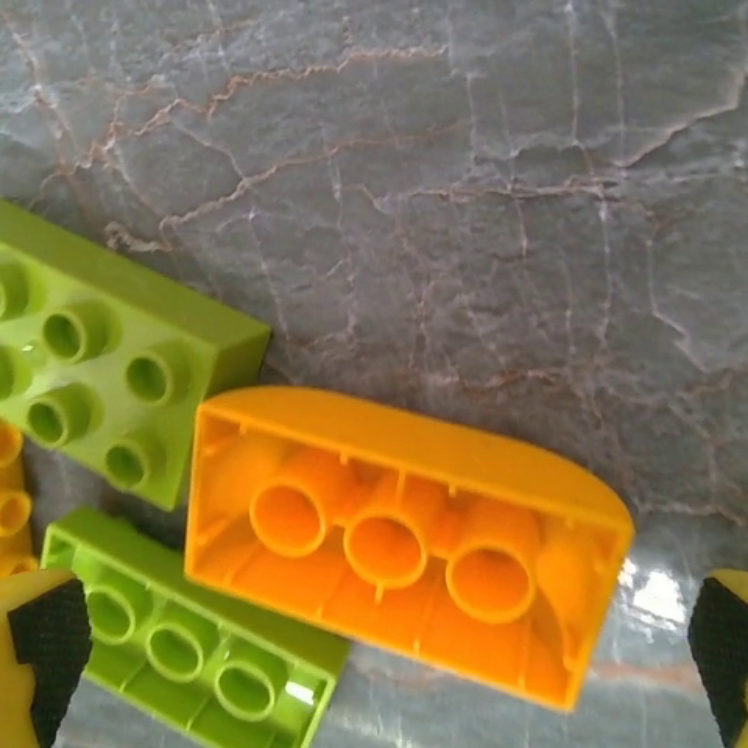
- Which side of the frame, left or right, is free of the green brick @ (53, 334)?
= right
- From the camera's view, does the green brick @ (53, 334) add to the count of things on the gripper's right side?
= no
